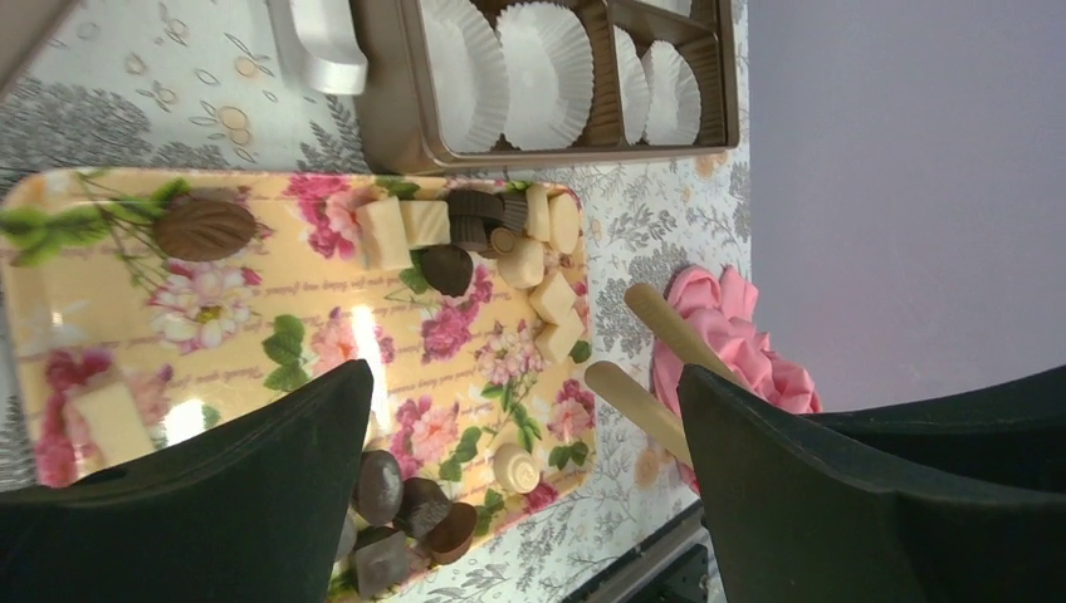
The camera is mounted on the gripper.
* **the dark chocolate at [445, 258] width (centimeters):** 2.7
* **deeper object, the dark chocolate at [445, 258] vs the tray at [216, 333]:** dark chocolate
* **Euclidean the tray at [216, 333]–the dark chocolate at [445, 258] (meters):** 0.114
